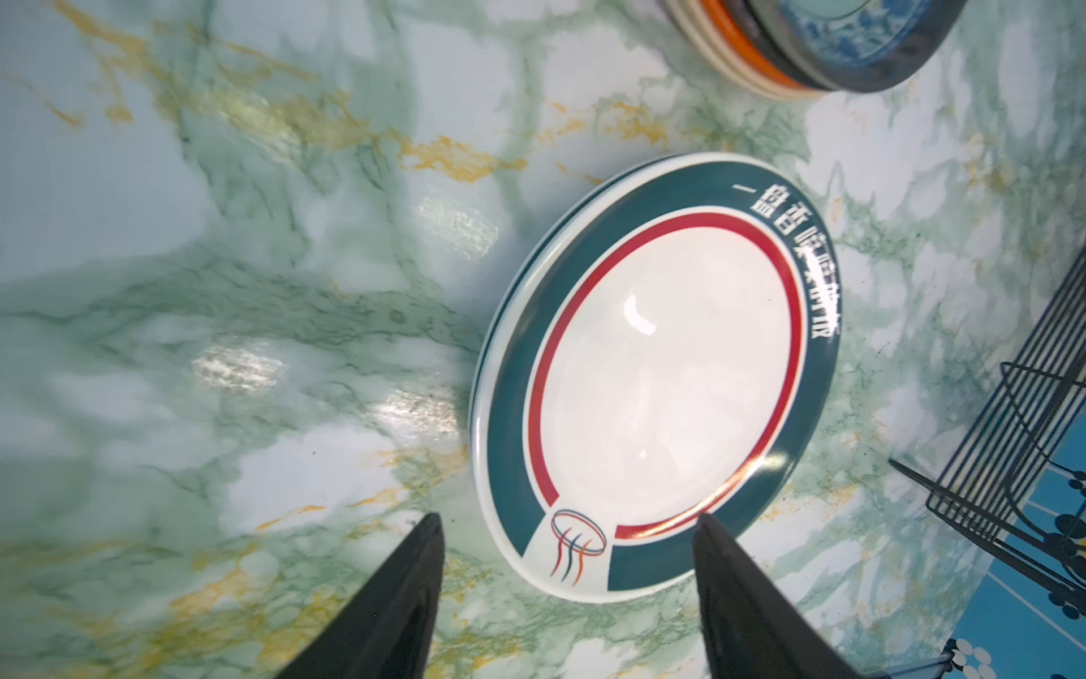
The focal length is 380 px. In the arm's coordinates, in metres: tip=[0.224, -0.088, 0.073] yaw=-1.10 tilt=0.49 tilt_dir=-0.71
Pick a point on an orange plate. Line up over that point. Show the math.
Orange plate: at (725, 24)
Where the gripper would land: (506, 440)
Error right in the image ≈ 0.064 m
Error up in the image ≈ 0.119 m
Image right, in the arm's axes = (cos(yaw), sin(yaw)) = (cos(-1.10), sin(-1.10)) = (0.454, -0.891)
Image up, in the arm's axes = (-sin(yaw), cos(yaw)) = (0.891, 0.454)
Move = error right × image right + error up × image up = 0.064 × (0.454, -0.891) + 0.119 × (0.891, 0.454) = (0.135, -0.003) m
Target = tip + move = (0.224, -0.088) + (0.135, -0.003) = (0.359, -0.091) m
Length of the move = √(0.135² + (-0.003)²) = 0.135 m
Lined up already (within 0.02 m)? 0.135 ≥ 0.02, so no
